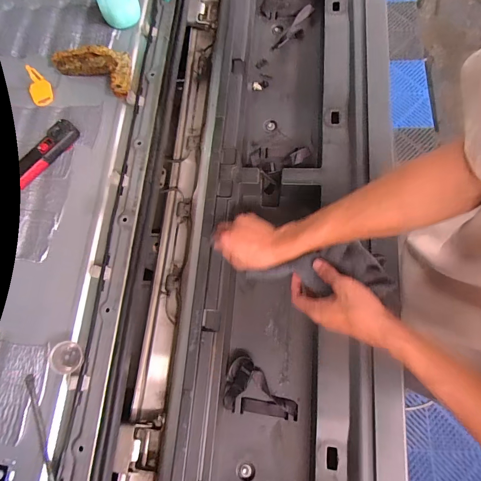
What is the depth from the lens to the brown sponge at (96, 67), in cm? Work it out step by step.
Opposite edges: (53, 54), (131, 87)
True span across the line of sight ≈ 18.2 cm
Apparent span = √((131 - 53)² + (87 - 54)²) = 85 px
Focal length ≈ 320 px
Depth = focal length × true span / apparent span = 320 × 18.2 / 85 = 68.5 cm
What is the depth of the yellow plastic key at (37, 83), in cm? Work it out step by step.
Opposite edges: (33, 67), (39, 106)
True span across the line of sight ≈ 8.6 cm
Apparent span = √((39 - 33)² + (106 - 67)²) = 39 px
Depth = focal length × true span / apparent span = 320 × 8.6 / 39 = 70.6 cm
